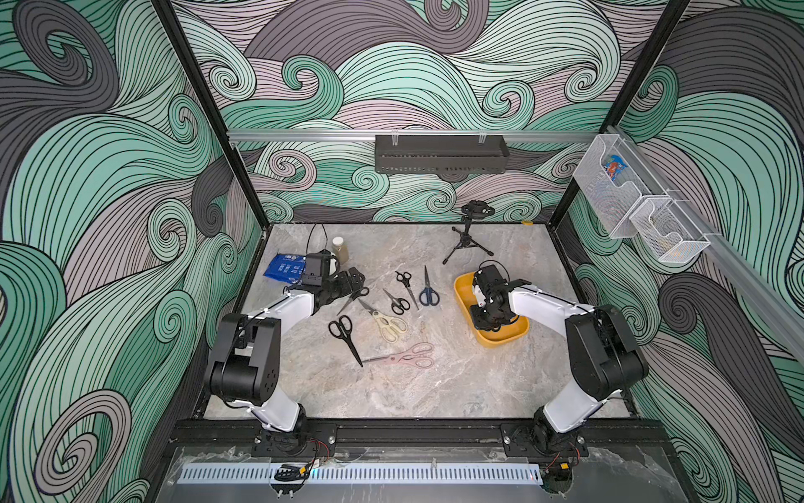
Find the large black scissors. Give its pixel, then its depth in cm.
(342, 329), 94.1 cm
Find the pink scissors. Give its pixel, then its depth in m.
(414, 356), 0.885 m
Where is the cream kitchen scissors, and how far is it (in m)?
(389, 327), 0.938 m
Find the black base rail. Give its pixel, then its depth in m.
(233, 436), 0.762 m
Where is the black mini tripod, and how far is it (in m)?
(475, 209), 0.887 m
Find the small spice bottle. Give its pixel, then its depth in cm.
(341, 250), 104.8 cm
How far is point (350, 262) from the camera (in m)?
1.116
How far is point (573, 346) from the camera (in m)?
0.494
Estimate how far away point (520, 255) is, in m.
1.139
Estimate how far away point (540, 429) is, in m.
0.655
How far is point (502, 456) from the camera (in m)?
0.727
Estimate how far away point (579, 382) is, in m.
0.503
